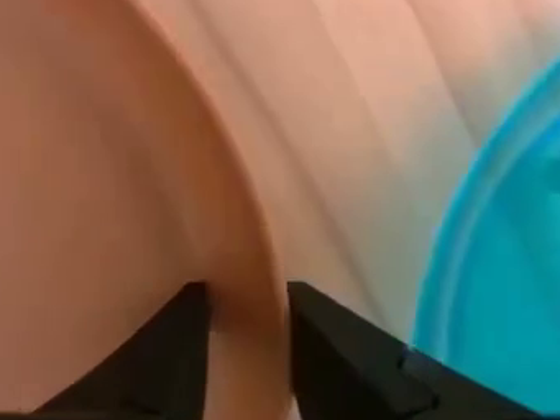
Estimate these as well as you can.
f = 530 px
Estimate the camera's range to the point at column 30, row 178. Tell me briefly. Depth: 0.098 meters.
Estimate the camera's range to the point at column 110, row 268. Tell me briefly. Depth: 0.105 meters.
Estimate the camera's range to the point at column 224, row 135. Tell me briefly. Depth: 0.106 meters.
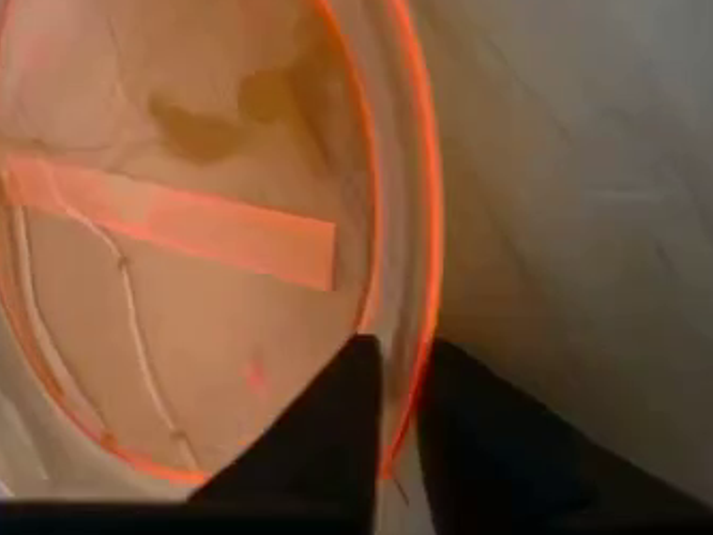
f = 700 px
Estimate the camera's range to the point at column 232, row 313. Tell me briefly. Depth: 0.130 meters.
Estimate the camera's range to the point at column 476, row 313. Tell me briefly. Depth: 0.103 meters.
Estimate the camera's range to the point at column 572, row 148. Tell me briefly. Depth: 0.092 meters.
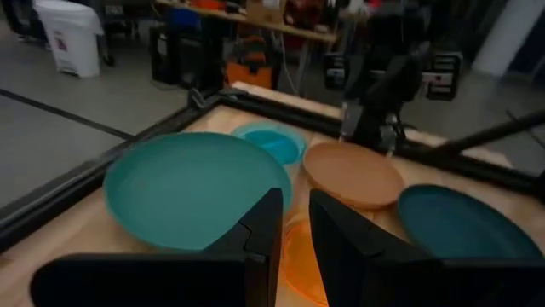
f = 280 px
Estimate the camera's range to the point at column 383, row 70. Tell me briefly. Depth: 0.385 meters.
Estimate the camera's range to the point at column 190, row 36. Tell me briefly. Depth: 2.651 meters.
Estimate the camera's range to the point at column 324, row 186. Tell me briefly. Depth: 0.455 meters.
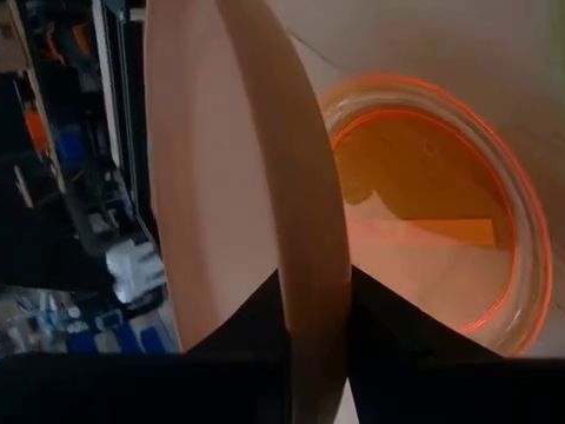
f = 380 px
Estimate the camera's range to the point at column 81, row 323. Tell me briefly. Depth: 2.923 meters.
Estimate the camera's range to the point at column 228, row 323. Tell me briefly. Depth: 0.068 meters.
Estimate the camera's range to the point at column 492, row 209. Tell me briefly. Depth: 0.158 meters.
